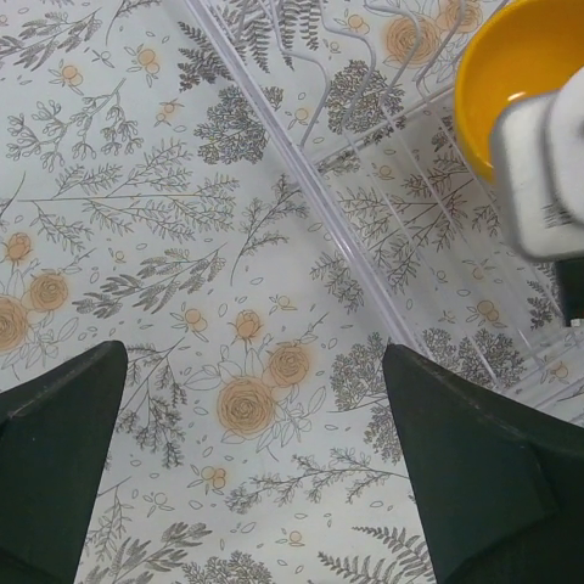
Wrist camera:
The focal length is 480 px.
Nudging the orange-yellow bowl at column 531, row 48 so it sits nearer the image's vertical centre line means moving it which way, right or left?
left
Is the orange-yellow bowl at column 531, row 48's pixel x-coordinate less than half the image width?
no
